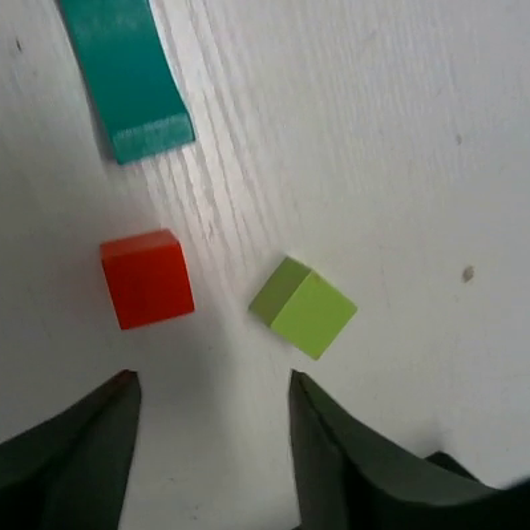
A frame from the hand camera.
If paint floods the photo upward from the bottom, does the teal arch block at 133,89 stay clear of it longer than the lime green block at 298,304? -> Yes
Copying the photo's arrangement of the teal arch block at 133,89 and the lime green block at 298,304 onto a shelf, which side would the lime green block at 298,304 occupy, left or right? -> Right
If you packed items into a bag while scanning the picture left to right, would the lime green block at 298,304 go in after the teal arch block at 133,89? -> Yes
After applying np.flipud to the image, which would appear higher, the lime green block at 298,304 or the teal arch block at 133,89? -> The lime green block
